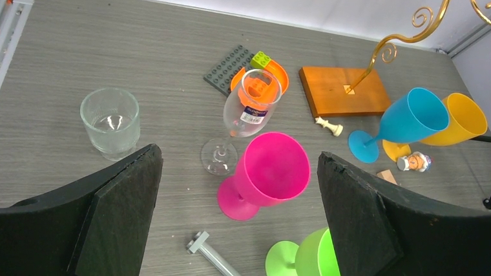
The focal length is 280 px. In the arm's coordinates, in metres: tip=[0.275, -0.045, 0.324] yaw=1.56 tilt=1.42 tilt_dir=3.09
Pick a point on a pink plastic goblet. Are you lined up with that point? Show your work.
Pink plastic goblet: at (269, 180)
Going straight down, the gripper lands at: (182, 241)
Gap right in the picture ≈ 0.107 m
Gap up in the picture ≈ 0.075 m
Picture right, in the arm's axes = (cos(yaw), sin(yaw)) = (cos(1.56), sin(1.56)) = (0.011, 1.000)
Picture up, in the arm's axes = (-sin(yaw), cos(yaw)) = (-1.000, 0.011)
Move = gap right × picture right + gap up × picture up = 0.107 × (0.011, 1.000) + 0.075 × (-1.000, 0.011) = (-0.074, 0.108) m
Target = tip + move = (0.275, -0.045) + (-0.074, 0.108) = (0.201, 0.063) m
Length of the move = √((-0.074)² + 0.108²) = 0.131 m
Lined up (within 0.02 m)? 0.131 ≥ 0.02, so no
